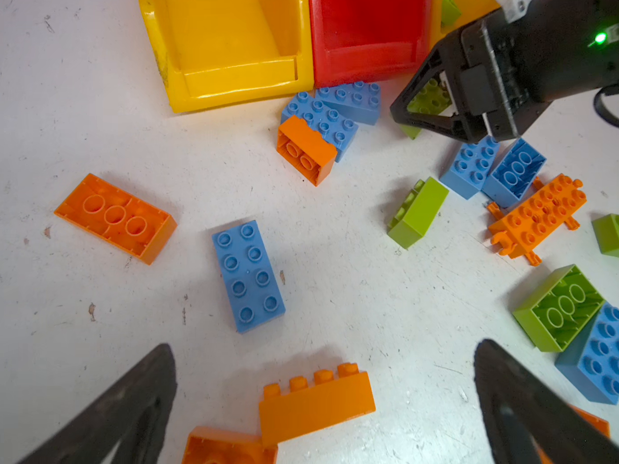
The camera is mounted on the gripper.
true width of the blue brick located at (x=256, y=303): 1.2 inches
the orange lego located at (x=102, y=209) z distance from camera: 7.9 inches
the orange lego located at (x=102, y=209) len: 2.7 inches
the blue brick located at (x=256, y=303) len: 2.5 inches
